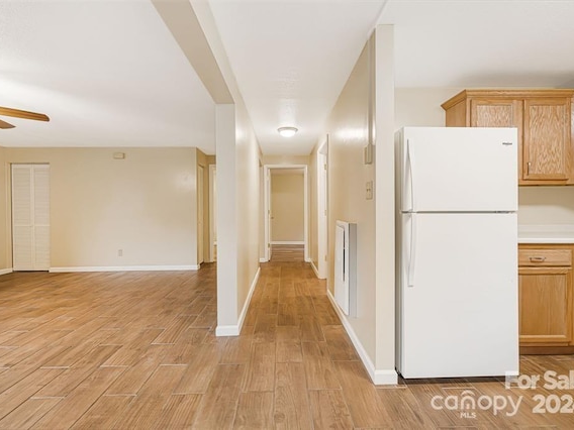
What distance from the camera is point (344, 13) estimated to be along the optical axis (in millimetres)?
1896

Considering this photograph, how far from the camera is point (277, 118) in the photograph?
4.08 metres

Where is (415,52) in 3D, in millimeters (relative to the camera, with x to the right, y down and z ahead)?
(981, -1236, 2355)

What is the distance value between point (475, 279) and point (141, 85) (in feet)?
11.0

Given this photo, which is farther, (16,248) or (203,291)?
(16,248)

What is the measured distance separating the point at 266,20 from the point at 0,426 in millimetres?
2813

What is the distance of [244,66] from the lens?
2.60 m

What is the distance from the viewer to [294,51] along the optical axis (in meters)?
2.37

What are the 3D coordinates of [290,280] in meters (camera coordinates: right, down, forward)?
(0.06, 1.10, 5.19)

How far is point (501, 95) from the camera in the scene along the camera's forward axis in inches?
102

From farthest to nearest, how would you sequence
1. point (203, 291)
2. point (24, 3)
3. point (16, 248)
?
point (16, 248)
point (203, 291)
point (24, 3)

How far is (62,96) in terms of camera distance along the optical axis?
10.8 ft

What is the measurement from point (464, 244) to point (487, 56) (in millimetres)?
1542

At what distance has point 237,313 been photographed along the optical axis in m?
2.98

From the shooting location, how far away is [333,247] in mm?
3637

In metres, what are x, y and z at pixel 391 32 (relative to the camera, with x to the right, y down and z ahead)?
(0.69, -1.20, 2.03)

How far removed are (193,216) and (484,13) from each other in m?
5.35

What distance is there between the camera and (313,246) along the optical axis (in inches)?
246

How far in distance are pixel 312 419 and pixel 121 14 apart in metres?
2.69

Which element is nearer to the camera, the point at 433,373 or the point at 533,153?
the point at 433,373

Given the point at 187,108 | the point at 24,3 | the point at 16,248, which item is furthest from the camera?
the point at 16,248

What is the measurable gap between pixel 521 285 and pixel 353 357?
140 cm

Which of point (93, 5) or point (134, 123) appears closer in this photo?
point (93, 5)
